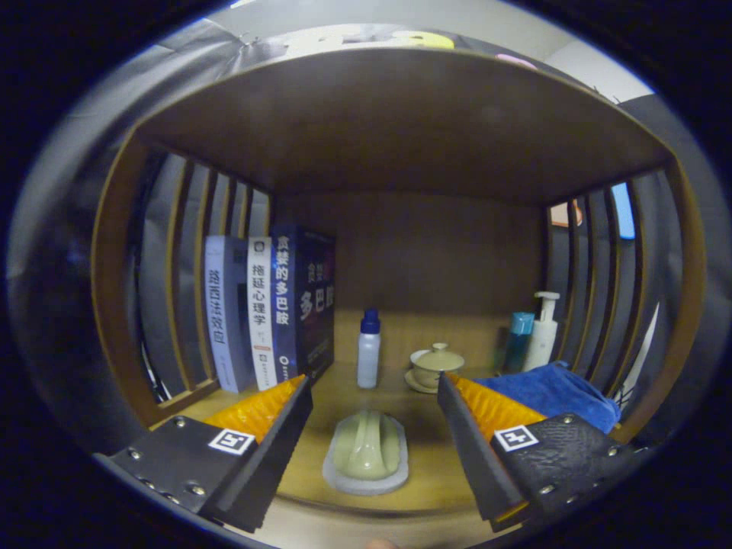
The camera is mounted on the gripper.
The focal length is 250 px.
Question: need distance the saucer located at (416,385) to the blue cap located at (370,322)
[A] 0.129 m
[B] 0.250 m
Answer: A

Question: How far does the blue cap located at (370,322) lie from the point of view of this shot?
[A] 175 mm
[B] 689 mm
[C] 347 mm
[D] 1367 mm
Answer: C

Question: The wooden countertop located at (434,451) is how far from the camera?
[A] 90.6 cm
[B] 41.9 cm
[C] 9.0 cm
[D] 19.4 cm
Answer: D

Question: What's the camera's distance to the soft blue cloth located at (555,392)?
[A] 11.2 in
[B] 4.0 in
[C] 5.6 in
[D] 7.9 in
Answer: D

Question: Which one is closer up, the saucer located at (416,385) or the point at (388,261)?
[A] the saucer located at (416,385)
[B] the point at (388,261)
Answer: A

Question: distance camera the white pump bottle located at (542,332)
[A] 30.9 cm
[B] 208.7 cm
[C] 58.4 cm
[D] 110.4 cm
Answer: A

